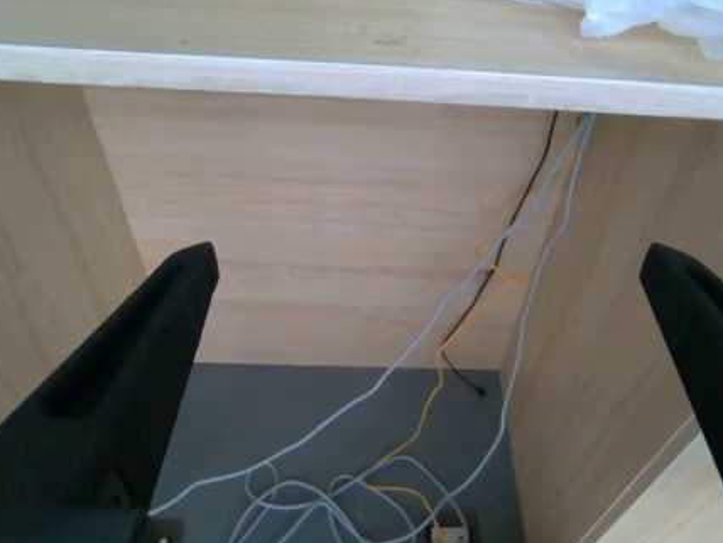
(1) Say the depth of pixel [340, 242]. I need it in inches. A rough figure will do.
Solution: About 41 inches from the camera.
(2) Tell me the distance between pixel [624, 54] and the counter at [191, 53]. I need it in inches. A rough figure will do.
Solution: That's roughly 9 inches.
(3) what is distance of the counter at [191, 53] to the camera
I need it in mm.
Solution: 279 millimetres or so.
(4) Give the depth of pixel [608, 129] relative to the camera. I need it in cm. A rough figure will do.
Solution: Looks like 76 centimetres.
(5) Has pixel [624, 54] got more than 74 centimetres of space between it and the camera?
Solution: no
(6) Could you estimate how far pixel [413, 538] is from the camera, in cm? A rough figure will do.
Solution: It's roughly 105 centimetres from the lens.
